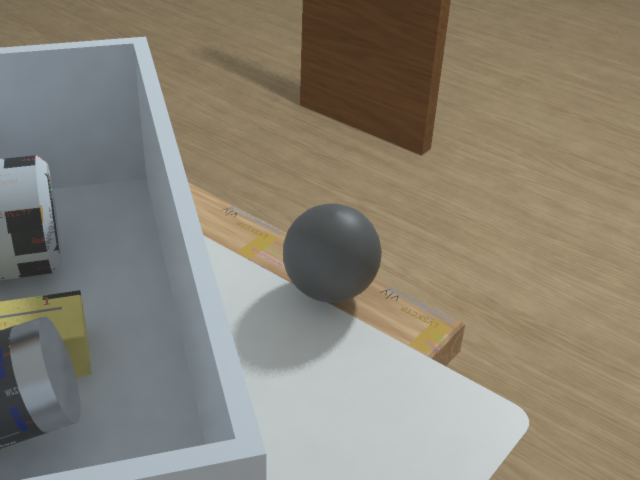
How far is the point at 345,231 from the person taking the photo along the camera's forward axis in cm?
55.3

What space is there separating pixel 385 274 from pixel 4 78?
1249 millimetres

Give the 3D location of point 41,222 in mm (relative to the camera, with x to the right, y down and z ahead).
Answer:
(-177, -11, 550)

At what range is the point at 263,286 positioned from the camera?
23.77 inches

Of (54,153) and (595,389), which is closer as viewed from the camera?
(54,153)

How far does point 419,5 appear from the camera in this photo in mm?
1985

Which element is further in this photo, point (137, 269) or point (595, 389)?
point (595, 389)

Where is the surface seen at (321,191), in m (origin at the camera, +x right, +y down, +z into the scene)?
(0.004, -0.114, 2.042)

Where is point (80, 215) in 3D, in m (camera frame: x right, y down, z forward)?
(-0.182, -0.019, 0.658)

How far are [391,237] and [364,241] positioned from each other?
1355 millimetres

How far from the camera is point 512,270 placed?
182.9 centimetres

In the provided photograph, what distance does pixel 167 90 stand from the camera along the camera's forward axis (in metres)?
2.420

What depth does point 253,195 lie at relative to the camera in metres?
2.018

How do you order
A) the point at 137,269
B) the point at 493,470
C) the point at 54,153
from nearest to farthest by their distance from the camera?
the point at 493,470
the point at 137,269
the point at 54,153

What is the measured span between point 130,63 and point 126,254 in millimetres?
142

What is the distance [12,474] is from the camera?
1.527 feet

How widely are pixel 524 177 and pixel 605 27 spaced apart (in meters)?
1.058

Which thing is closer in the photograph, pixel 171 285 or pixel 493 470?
pixel 493 470

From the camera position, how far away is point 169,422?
0.499 meters

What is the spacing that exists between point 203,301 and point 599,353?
4.507 feet

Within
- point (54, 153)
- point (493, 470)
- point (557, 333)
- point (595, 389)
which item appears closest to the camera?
point (493, 470)

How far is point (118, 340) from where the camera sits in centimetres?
55.1

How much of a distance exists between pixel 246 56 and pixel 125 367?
217.9 cm
